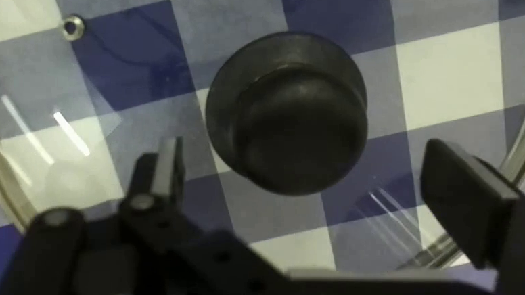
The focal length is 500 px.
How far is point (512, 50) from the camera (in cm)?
21.4
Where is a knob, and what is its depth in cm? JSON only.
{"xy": [300, 131], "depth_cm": 15.9}
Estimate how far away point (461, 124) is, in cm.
22.5
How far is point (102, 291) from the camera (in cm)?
11.4
